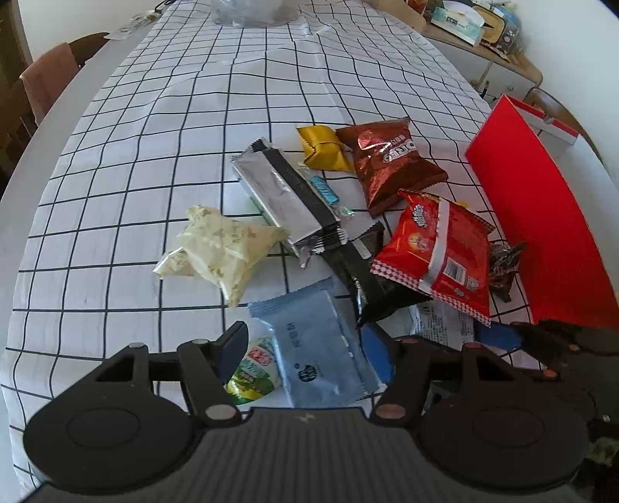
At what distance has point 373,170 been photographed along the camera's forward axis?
0.801ft

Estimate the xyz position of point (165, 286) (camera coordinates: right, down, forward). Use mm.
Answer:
(-105, 22, 196)

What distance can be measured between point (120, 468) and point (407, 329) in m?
0.205

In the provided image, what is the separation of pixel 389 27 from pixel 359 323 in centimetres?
75.1

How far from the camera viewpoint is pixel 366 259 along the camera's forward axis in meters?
0.195

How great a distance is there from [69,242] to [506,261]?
0.391 meters

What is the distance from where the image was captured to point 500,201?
270mm

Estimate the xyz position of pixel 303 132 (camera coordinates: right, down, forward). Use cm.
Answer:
(-0.3, -12.2, 26.4)

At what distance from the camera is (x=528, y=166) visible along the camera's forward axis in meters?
0.215

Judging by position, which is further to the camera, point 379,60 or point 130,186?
point 379,60

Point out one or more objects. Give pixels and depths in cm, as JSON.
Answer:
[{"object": "pale blue sachet", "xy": [317, 349], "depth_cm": 17.5}]

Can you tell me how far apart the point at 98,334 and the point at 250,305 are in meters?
0.122

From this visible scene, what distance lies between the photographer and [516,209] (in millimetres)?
244

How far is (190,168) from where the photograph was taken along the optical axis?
0.249 meters

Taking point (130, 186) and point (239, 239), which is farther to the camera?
point (130, 186)

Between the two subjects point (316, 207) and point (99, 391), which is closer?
point (99, 391)

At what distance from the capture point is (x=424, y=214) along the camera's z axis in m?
0.208

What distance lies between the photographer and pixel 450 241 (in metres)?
0.199
